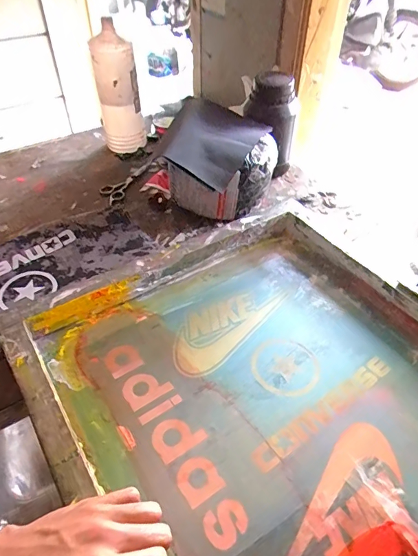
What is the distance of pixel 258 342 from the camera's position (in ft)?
1.620

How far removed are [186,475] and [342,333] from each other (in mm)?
253

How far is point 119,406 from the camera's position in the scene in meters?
0.430

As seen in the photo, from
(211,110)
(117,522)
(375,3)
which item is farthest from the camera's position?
(375,3)

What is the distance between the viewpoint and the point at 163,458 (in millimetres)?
391

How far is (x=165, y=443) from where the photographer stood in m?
0.402

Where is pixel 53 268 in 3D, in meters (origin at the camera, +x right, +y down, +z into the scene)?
(-0.226, -0.013, 0.587)

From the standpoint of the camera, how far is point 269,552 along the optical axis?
13.32 inches

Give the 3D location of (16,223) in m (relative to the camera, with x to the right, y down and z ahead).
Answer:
(-0.322, -0.091, 0.675)

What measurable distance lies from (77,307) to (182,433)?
0.203 meters

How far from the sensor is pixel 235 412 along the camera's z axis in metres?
0.426

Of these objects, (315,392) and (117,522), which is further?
(315,392)

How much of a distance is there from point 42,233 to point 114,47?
0.348 m

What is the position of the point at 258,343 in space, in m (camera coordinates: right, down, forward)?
(0.061, 0.080, 0.492)

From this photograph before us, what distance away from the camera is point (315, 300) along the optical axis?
1.788 ft

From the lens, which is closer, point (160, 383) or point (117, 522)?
point (117, 522)

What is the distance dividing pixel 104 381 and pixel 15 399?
101mm

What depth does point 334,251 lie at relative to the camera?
571 millimetres

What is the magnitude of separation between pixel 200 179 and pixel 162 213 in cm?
11.6

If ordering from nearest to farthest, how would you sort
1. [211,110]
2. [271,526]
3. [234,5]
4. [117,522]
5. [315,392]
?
[117,522], [271,526], [315,392], [211,110], [234,5]

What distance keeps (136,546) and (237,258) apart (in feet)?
1.340

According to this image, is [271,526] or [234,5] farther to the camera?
[234,5]

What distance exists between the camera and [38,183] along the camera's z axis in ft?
2.525
